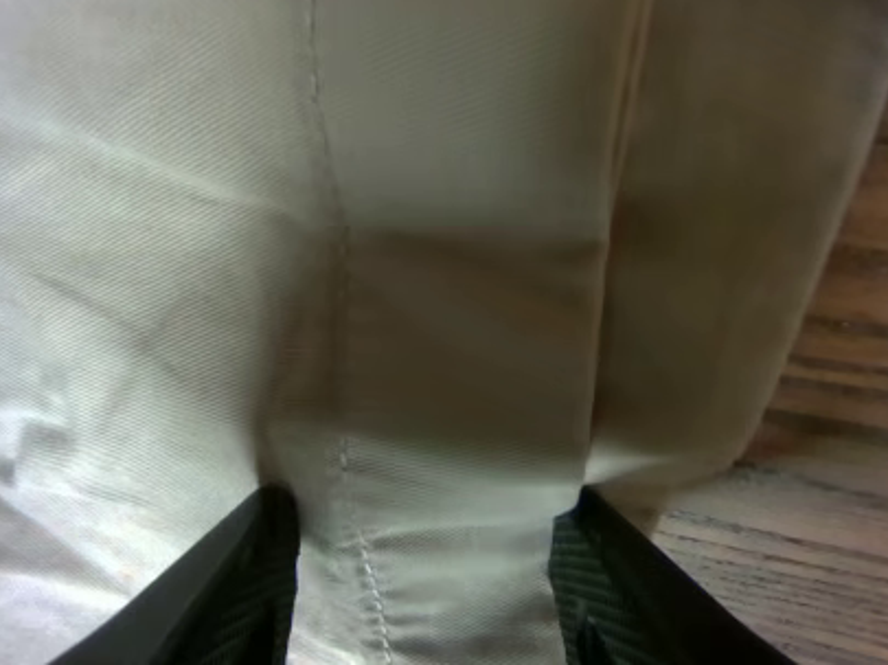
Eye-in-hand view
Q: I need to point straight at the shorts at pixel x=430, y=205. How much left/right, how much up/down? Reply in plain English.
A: 1 millimeter to the right and 46 millimeters up in the gripper's frame.
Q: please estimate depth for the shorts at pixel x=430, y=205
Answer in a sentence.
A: The camera is 75 millimeters from the shorts at pixel x=430, y=205.
